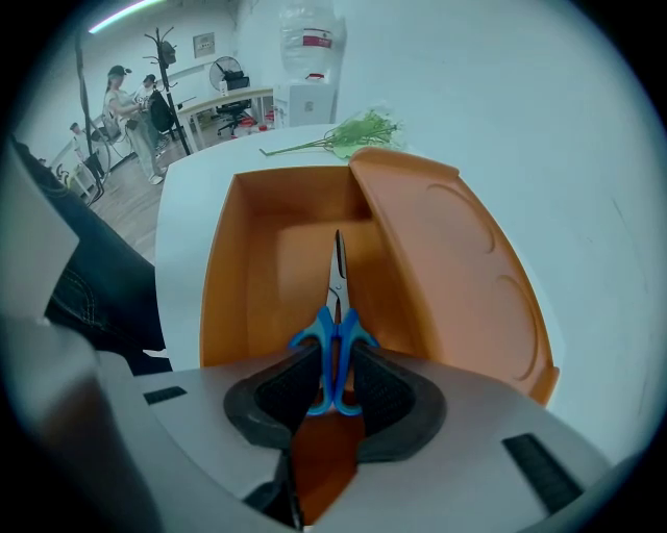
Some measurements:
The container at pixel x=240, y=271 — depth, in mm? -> Somewhere near 120 mm.
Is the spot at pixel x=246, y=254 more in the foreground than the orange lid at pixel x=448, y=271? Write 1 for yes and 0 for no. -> 0
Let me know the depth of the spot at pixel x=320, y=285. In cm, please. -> That's 13.6 cm.
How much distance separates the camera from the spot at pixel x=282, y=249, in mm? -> 146 mm or so.
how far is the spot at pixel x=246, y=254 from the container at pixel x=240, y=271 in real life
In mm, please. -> ~20 mm
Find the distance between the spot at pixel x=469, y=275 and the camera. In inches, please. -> Its depth is about 3.8 in.
